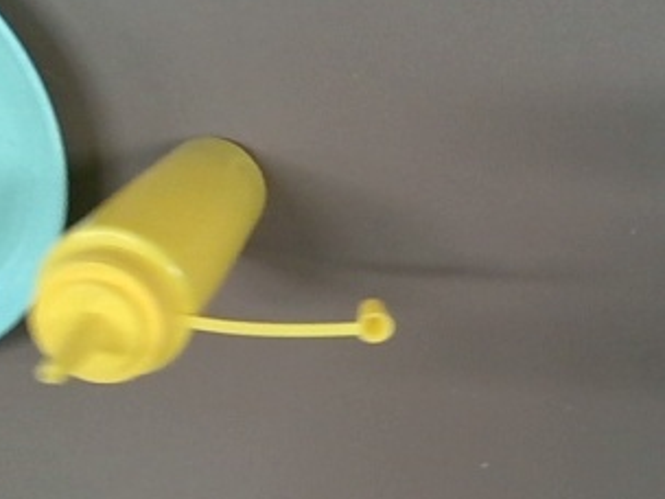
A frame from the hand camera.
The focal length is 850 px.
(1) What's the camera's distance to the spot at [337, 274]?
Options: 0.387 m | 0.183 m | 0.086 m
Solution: 0.387 m
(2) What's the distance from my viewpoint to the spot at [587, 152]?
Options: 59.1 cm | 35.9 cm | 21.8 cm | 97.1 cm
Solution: 35.9 cm
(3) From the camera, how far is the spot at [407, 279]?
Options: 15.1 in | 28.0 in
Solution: 15.1 in
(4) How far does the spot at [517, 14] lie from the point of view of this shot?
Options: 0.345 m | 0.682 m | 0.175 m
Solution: 0.345 m
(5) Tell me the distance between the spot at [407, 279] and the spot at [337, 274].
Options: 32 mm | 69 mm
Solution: 32 mm
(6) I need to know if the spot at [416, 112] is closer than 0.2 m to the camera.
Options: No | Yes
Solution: No
